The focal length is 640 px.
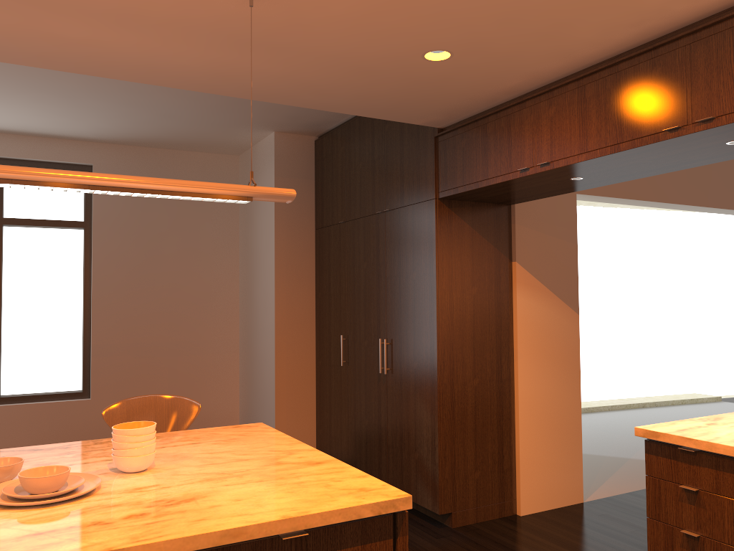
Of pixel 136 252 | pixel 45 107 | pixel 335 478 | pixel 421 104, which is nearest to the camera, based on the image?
pixel 335 478

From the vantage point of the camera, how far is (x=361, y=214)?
16.5ft

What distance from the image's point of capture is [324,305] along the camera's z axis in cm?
564

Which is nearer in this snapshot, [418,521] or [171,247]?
[418,521]

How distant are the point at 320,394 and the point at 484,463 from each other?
6.21 ft

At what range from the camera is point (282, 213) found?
5.70 metres

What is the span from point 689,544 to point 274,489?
5.78 ft

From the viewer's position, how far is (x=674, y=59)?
104 inches

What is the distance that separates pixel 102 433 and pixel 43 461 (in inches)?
159

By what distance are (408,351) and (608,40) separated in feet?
7.82

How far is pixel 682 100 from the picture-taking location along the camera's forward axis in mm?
2617

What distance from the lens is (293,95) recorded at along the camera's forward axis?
11.4ft

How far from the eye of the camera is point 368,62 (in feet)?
9.82

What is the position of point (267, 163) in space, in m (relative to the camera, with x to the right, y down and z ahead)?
(-0.91, -1.03, 5.84)

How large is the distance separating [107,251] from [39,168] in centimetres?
433

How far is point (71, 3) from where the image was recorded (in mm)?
2384

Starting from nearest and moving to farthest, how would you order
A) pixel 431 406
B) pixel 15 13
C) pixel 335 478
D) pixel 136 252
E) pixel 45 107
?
pixel 335 478, pixel 15 13, pixel 431 406, pixel 45 107, pixel 136 252

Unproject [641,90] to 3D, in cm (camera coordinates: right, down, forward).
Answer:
(120, -81, 279)

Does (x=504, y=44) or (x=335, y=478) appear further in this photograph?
(x=504, y=44)

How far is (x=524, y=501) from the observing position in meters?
4.35

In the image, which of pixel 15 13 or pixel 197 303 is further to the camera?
pixel 197 303

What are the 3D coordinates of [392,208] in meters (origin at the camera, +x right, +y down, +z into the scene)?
(0.19, -0.49, 4.62)

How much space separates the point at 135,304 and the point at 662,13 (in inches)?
201
